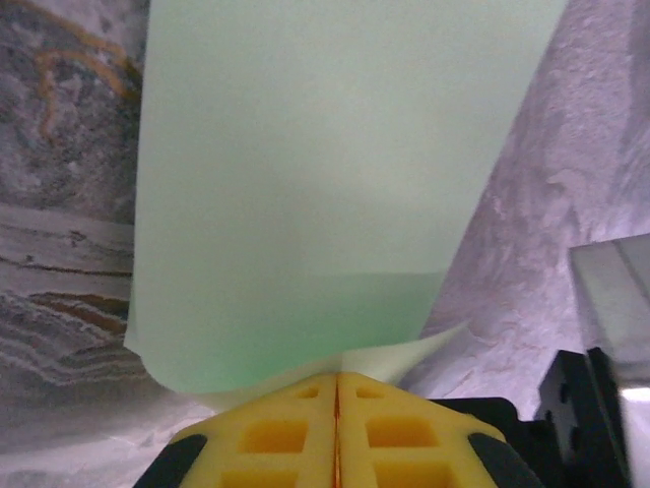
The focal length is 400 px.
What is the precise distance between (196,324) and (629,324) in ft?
0.268

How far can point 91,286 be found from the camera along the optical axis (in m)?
0.066

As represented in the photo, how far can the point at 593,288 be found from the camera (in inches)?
3.24

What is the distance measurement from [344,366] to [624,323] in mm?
59

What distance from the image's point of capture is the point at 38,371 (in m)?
0.066

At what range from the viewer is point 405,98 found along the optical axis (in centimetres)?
8.4

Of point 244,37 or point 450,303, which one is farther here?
point 450,303

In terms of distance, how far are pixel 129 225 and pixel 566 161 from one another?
16.3 centimetres

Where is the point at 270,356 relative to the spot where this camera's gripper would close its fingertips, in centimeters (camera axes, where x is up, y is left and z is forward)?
(0.8, 1.5, 0.2)

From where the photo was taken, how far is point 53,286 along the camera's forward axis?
0.204 feet

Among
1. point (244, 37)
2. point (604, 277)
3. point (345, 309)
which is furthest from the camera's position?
point (345, 309)

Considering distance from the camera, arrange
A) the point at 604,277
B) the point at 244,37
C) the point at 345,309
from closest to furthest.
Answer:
the point at 244,37 < the point at 604,277 < the point at 345,309

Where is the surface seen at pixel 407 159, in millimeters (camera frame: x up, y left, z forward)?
(20, -18, 93)

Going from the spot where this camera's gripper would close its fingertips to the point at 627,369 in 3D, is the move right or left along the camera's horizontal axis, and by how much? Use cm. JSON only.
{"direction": "right", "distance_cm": 5.0}

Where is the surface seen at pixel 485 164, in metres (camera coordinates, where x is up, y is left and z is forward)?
(0.024, -0.046, 0.116)

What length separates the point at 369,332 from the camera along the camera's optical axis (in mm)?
118

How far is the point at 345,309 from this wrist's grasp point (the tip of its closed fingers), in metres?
0.022

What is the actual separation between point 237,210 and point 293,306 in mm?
30

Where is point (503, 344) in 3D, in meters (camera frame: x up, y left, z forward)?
(-0.053, -0.092, 0.210)

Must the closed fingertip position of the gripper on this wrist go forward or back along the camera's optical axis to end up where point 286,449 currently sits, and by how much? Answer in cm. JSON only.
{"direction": "back", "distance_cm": 2.3}

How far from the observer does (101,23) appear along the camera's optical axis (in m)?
0.052

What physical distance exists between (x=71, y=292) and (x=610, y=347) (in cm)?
9.4

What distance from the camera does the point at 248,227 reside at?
0.244ft

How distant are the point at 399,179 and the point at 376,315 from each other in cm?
4.2

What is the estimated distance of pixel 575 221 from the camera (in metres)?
0.197

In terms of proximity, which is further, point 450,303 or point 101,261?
point 450,303

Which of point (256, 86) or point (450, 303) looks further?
point (450, 303)
